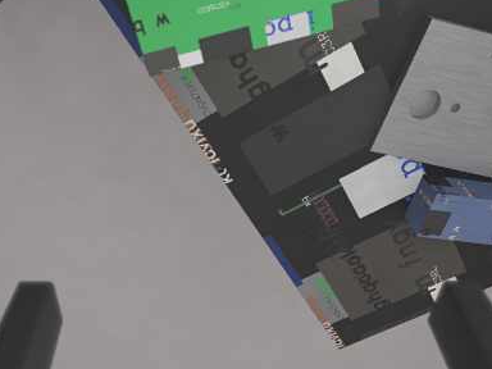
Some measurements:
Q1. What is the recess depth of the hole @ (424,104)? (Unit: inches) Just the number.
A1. 0.4

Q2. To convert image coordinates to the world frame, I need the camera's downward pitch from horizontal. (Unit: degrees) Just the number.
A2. 60

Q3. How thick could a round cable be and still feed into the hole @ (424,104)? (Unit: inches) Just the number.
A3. 1.4

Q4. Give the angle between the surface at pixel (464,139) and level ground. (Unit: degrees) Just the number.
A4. 0

